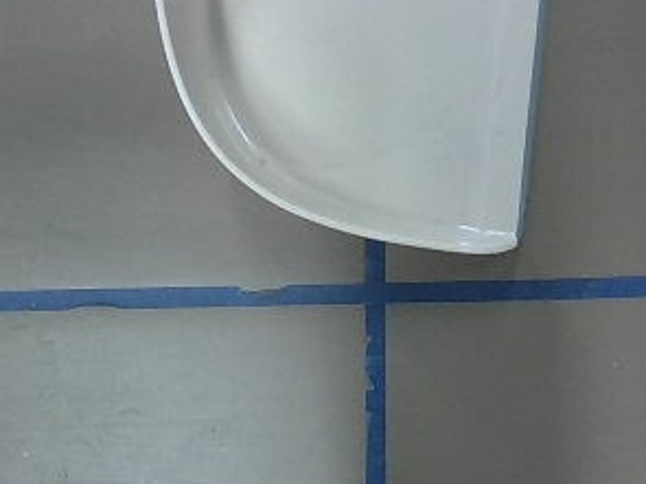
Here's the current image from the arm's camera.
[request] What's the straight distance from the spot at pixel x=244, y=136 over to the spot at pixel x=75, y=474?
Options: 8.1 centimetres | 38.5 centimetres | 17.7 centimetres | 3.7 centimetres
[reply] 17.7 centimetres
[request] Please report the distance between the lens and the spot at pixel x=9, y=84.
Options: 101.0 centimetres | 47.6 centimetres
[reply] 47.6 centimetres
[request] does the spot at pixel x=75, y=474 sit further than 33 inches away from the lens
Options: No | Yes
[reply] No
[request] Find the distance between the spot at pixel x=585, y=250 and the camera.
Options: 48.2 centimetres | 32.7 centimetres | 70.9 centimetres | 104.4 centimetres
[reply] 48.2 centimetres
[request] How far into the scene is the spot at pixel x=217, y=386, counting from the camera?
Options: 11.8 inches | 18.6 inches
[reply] 18.6 inches
